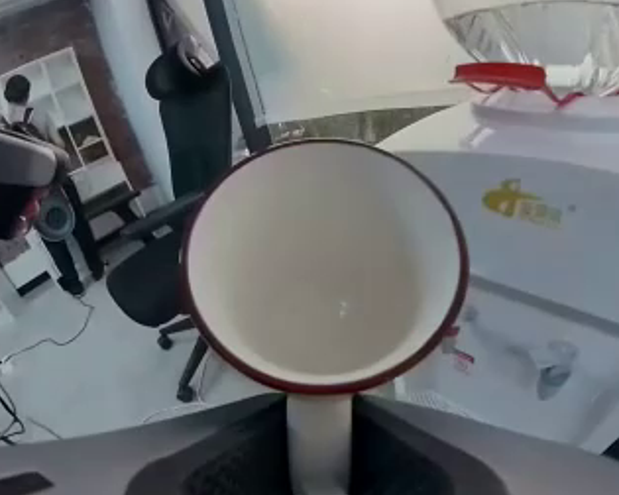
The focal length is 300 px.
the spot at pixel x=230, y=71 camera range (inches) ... 53.9
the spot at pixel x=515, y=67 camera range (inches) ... 6.7
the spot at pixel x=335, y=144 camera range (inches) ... 4.2
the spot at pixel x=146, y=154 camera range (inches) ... 110.0
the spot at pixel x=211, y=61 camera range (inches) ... 36.6
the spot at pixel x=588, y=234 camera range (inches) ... 5.6
